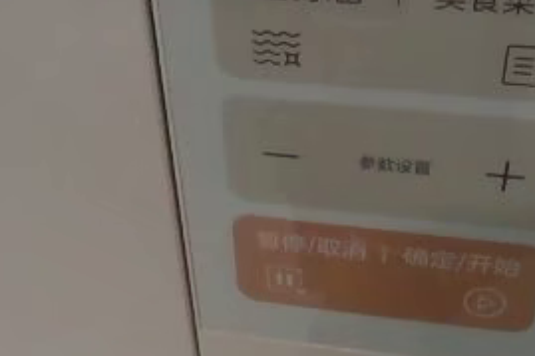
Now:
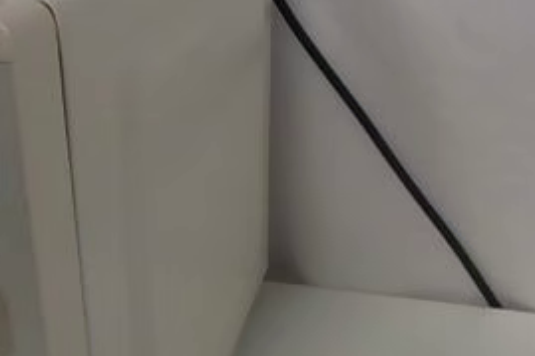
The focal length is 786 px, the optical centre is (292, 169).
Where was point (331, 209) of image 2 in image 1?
out of view
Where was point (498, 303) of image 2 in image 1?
out of view
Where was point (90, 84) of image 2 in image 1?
out of view
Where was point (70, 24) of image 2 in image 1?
out of view
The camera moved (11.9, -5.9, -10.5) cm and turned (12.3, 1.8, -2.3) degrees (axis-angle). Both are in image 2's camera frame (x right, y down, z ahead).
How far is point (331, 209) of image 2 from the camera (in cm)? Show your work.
Same point in image 1: out of view, so can't triangulate
Estimated depth: about 52.0 cm
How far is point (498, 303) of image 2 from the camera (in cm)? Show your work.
Same point in image 1: out of view, so can't triangulate
Estimated depth: about 52.5 cm
